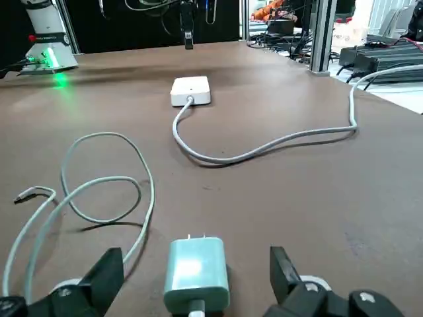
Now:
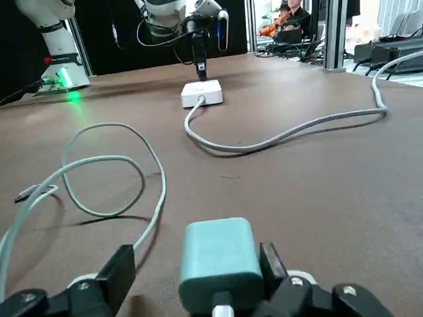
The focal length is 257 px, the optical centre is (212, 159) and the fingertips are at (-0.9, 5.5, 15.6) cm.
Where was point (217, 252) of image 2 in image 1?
[194, 268]
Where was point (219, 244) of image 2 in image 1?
[196, 260]
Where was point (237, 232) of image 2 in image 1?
[211, 250]
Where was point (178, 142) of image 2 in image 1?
[165, 146]
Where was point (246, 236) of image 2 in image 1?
[219, 254]
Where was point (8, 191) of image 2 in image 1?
[8, 192]
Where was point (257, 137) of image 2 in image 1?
[240, 145]
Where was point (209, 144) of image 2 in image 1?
[195, 155]
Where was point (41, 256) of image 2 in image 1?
[45, 261]
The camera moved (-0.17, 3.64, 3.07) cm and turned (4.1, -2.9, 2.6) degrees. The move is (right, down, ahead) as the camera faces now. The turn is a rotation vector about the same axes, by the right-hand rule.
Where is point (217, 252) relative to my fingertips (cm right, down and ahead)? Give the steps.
Same point in image 1: (194, 268)
Lens distortion: small
Corrected for the turn = (194, 268) rotated by (-4.1, 2.9, -2.6) degrees = (212, 291)
Disparity in y = 291 - 252 = 39 px
Pixels from centre = 291 - 159 = 132 px
Depth = (focal length · move down - pixels from centre · move ahead) / disparity = (257 · 3.64 - 132 · 3.07) / 39 = (935.48 - 405.24) / 39 = 530.24 / 39 = 13.6 cm
Right of the camera = (x - centre x) · depth / focal length = (217 - 212) · 13.6 / 257 = 0.3 cm
Down from the camera = (y - centre y) · depth / focal length = (252 - 159) · 13.6 / 257 = 4.9 cm
Offset = (right, down, depth) - fingertips = (0.3, 4.9, 13.6) - (-0.9, 5.5, 15.6) = (1.2, -0.6, -2.0) cm
Between the fingers? yes
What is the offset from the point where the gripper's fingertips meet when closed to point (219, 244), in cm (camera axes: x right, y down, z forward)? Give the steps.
Same point in image 1: (196, 260)
Lens distortion: small
Corrected for the turn = (196, 260) rotated by (-4.1, 2.9, -2.6) degrees = (214, 282)
Disparity in y = 282 - 244 = 38 px
Pixels from centre = 282 - 159 = 123 px
Depth = (focal length · move down - pixels from centre · move ahead) / disparity = (257 · 3.64 - 123 · 3.07) / 38 = (935.48 - 377.61) / 38 = 557.87 / 38 = 14.7 cm
Right of the camera = (x - centre x) · depth / focal length = (219 - 212) · 14.7 / 257 = 0.4 cm
Down from the camera = (y - centre y) · depth / focal length = (244 - 159) · 14.7 / 257 = 4.9 cm
Offset = (right, down, depth) - fingertips = (0.4, 4.9, 14.7) - (-0.9, 5.5, 15.6) = (1.3, -0.6, -0.9) cm
Between the fingers? yes
